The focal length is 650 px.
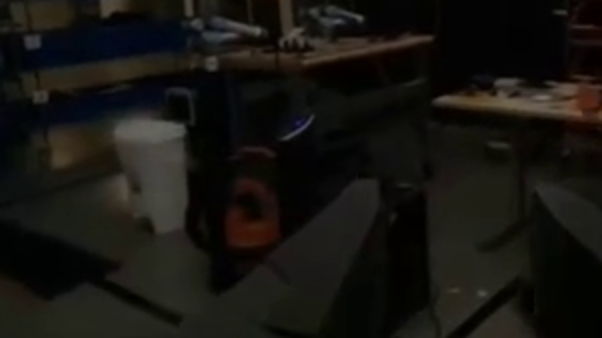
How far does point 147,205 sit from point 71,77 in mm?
1825

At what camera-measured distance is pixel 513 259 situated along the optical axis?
3.201 m

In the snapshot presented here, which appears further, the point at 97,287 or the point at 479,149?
the point at 479,149

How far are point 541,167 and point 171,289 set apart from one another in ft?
8.003

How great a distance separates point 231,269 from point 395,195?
3.100ft

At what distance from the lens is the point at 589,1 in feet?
12.385

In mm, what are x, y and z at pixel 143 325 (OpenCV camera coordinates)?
(-657, 662, 3012)

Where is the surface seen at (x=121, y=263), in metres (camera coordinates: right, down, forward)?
(-0.915, 0.480, 3.651)

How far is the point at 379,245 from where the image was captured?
0.089m

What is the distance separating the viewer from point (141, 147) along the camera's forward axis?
3902 mm

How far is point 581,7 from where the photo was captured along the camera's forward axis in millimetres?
3826

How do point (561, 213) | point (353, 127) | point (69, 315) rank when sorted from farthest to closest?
point (353, 127) > point (69, 315) > point (561, 213)

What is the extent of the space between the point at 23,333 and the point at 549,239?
3275 mm

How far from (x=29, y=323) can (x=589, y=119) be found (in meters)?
2.624

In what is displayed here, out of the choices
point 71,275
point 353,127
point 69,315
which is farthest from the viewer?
point 353,127

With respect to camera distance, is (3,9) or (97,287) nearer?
(97,287)

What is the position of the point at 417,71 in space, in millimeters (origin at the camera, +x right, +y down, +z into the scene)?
(774, -649, 4205)

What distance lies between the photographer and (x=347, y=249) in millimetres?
80

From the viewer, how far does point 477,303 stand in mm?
2854

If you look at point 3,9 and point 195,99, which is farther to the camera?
point 3,9

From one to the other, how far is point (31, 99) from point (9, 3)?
0.753m

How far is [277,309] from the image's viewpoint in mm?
68

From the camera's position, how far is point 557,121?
2784mm
